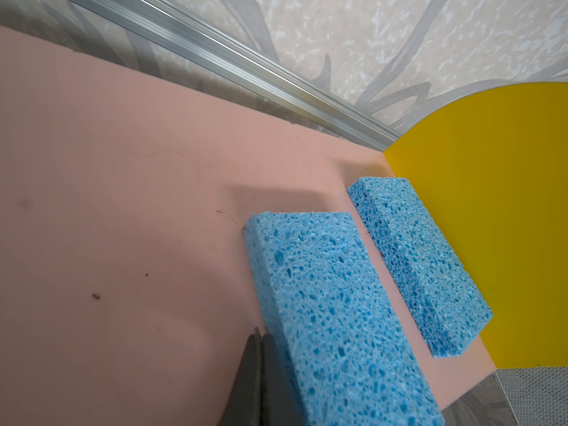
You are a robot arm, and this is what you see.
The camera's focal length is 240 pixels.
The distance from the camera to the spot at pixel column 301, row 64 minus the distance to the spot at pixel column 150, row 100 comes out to 16.9 cm.
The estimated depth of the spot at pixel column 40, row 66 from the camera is 10.3 cm.
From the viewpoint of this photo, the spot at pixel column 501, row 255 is 19.8 cm away.
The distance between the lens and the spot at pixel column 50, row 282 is 7.2 cm.
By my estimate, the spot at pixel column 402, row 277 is 17.3 cm from the camera.
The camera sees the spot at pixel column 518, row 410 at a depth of 62.1 cm.
